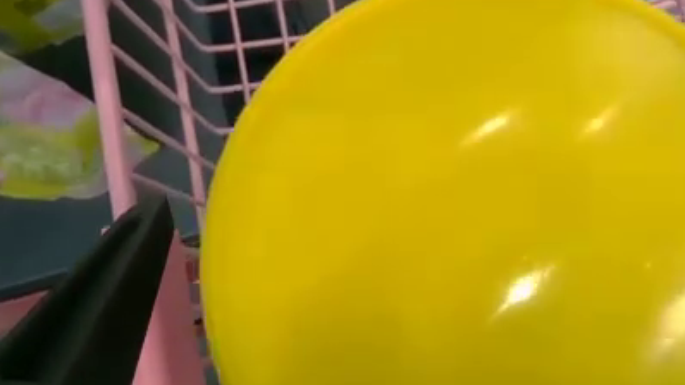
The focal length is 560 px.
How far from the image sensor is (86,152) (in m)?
0.339

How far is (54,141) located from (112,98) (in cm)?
17.8

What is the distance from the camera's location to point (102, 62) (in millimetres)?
166

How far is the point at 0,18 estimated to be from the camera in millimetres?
352

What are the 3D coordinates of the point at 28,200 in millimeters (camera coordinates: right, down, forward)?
(-225, 6, 402)

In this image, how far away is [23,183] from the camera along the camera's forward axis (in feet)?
1.158

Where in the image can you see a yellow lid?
(508, 253)

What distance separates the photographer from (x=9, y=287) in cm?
39.7

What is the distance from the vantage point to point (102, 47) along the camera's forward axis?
0.550 ft

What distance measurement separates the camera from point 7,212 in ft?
1.318

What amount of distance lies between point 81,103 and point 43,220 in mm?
145

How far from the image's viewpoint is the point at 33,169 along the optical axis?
33.9 cm

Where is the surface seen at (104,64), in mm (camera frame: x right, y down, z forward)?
(-69, -37, 166)
